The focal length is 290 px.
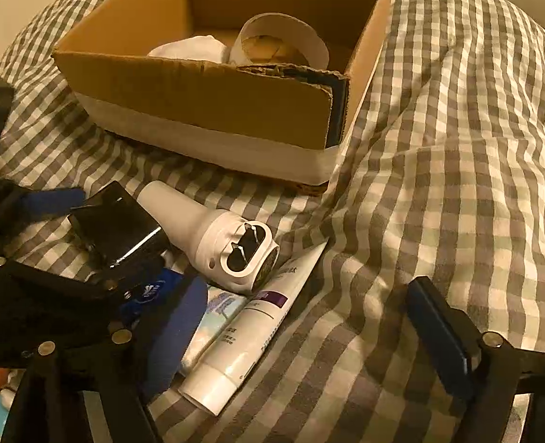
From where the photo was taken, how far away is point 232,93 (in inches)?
5.06

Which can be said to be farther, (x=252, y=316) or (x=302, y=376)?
(x=252, y=316)

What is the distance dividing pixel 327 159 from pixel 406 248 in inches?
2.66

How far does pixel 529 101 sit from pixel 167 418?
35.7 cm

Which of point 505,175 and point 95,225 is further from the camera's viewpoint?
point 95,225

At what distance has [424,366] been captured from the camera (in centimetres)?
8.7

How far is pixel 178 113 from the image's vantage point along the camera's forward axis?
157 millimetres

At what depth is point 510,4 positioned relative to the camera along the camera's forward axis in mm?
198

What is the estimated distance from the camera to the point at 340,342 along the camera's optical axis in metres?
0.108

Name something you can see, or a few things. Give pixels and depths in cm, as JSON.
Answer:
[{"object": "white tube", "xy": [256, 331], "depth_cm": 12.7}, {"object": "checked bed cover", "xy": [475, 164], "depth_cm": 14.0}, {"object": "cardboard box", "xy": [213, 106], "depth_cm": 14.2}]

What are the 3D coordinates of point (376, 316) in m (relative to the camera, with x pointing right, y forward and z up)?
(0.041, 0.110, -0.039)

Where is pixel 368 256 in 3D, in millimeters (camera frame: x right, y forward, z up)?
(46, 137, -18)

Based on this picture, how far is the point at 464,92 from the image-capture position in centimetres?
19.3

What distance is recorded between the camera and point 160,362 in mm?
74

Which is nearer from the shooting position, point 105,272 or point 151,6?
point 105,272

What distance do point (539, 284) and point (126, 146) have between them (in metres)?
0.303

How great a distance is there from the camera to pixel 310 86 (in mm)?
111

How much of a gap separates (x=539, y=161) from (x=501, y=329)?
5.75 inches
